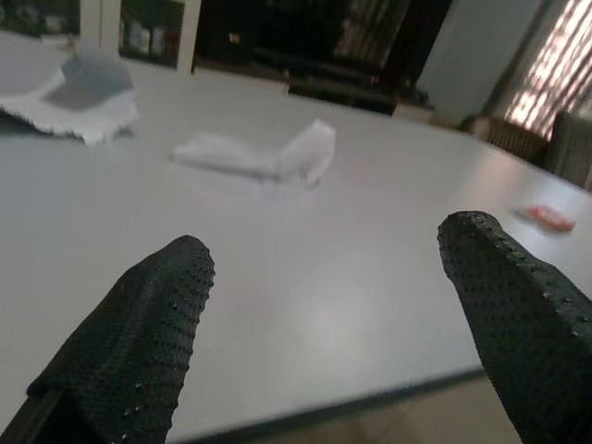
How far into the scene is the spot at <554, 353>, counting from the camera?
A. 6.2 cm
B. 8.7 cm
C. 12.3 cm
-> A.
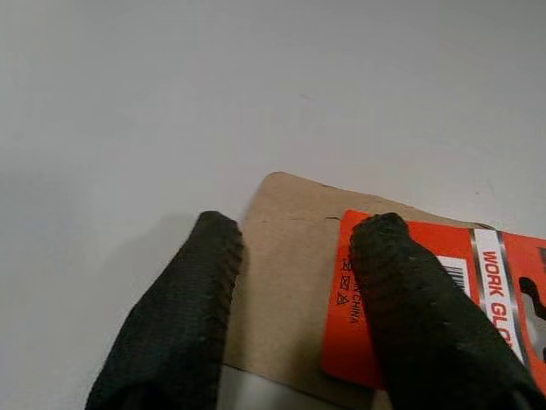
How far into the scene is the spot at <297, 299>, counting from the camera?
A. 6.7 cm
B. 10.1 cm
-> B.
